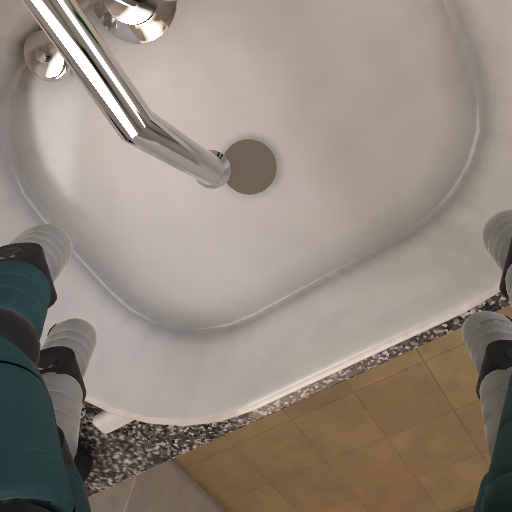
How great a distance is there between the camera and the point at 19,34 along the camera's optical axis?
11.37 inches

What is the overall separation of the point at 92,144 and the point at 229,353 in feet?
0.767

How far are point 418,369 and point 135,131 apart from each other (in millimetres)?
1617

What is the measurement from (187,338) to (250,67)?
0.272 m

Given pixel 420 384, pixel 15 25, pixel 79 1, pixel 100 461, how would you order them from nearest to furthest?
pixel 15 25
pixel 79 1
pixel 100 461
pixel 420 384

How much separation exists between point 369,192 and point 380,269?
0.235 ft

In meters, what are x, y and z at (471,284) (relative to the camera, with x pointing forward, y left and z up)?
(0.276, -0.151, -0.020)

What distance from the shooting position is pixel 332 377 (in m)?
0.469

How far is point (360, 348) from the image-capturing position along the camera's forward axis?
293 mm

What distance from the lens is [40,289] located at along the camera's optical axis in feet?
0.320

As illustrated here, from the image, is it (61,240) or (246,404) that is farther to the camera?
(246,404)

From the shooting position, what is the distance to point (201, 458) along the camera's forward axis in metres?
1.804

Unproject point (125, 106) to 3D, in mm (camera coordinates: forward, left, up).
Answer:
(160, 53, 61)

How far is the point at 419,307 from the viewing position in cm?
29.1

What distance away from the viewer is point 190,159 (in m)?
0.200

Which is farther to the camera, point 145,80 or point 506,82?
point 145,80

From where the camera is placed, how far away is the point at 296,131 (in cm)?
34.3

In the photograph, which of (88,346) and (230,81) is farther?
(230,81)

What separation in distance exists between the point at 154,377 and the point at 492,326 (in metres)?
0.307

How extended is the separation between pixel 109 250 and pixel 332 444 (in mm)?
1650

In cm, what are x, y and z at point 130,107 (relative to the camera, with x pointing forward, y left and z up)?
(16.1, 5.1, 6.1)

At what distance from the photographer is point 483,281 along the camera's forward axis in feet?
0.887

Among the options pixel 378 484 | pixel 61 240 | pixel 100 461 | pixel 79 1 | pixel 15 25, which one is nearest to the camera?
pixel 61 240
